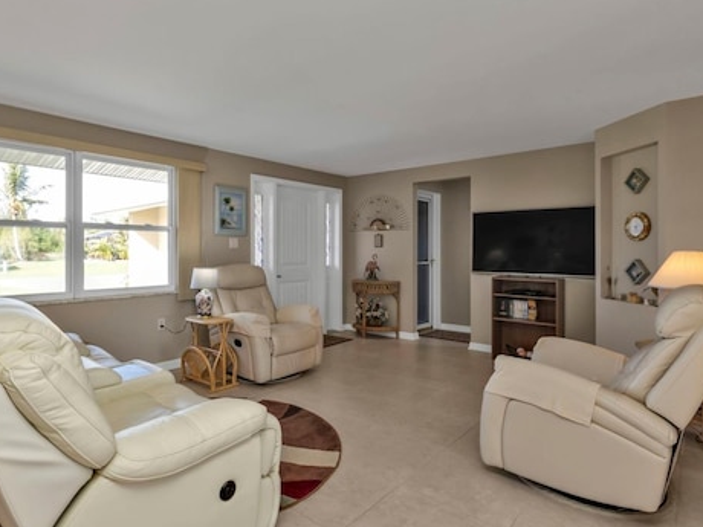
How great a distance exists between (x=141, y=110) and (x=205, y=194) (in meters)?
1.34

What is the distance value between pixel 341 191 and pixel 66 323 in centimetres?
403

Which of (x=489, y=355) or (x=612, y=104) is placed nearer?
(x=612, y=104)

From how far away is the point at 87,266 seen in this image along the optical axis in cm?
361

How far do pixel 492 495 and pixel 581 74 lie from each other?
250cm

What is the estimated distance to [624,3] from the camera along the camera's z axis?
2.07 metres

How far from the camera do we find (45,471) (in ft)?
3.74

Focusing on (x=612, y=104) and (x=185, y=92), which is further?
(x=612, y=104)

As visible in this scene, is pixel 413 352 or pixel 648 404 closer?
pixel 648 404

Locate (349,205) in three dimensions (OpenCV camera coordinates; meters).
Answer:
(-0.06, -0.87, 6.53)

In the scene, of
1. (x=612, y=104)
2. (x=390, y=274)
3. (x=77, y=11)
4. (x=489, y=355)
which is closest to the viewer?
(x=77, y=11)

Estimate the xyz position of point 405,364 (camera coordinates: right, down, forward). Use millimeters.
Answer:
(539, 1047, 4655)

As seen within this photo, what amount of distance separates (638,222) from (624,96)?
1.11 meters

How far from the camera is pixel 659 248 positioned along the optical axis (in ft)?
11.3

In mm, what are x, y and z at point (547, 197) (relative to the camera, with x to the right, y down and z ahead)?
(2069, -708, 4901)

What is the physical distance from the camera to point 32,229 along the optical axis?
10.7ft

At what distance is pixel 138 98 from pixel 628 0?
2907mm

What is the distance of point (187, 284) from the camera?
14.1 feet

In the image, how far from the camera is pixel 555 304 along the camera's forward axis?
15.8 ft

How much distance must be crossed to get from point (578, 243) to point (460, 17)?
3261 mm

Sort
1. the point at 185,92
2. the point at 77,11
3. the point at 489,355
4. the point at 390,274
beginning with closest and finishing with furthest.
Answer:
1. the point at 77,11
2. the point at 185,92
3. the point at 489,355
4. the point at 390,274

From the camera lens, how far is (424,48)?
7.84 feet

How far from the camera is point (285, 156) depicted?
5.05m
